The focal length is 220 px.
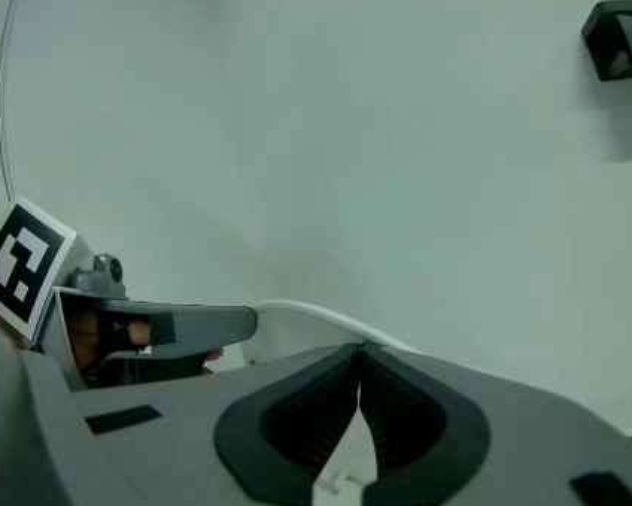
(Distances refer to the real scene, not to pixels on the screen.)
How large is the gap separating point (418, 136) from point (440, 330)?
455mm

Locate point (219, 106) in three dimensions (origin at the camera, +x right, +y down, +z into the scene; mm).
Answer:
(-398, -552, 768)

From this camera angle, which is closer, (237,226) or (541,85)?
(541,85)

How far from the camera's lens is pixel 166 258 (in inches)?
26.13

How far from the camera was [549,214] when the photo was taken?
0.256 meters

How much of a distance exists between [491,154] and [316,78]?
45.0 cm

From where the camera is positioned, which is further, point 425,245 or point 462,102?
point 425,245

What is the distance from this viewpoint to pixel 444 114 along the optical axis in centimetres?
32.1

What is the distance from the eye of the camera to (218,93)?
2.491 ft

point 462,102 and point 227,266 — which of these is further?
point 227,266

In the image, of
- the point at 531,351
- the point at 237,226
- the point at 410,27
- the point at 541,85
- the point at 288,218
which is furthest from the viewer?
the point at 237,226

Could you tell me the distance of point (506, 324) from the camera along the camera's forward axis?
1.221ft

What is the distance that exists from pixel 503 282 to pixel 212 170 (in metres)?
0.920

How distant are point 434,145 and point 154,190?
788 mm

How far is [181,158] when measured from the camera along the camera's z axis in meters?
0.692

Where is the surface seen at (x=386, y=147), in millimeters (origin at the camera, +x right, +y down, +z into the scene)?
(144, -223, 425)

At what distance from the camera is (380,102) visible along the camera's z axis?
39.5cm

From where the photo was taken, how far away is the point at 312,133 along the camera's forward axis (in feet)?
1.779

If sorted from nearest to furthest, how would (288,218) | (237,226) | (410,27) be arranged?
(410,27)
(288,218)
(237,226)

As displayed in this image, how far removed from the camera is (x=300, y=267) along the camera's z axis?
0.766 metres

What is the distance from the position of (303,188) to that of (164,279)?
50.6 centimetres

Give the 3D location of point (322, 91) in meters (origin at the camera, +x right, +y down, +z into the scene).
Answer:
(0.002, -0.394, 0.478)

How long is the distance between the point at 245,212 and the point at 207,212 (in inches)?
5.46
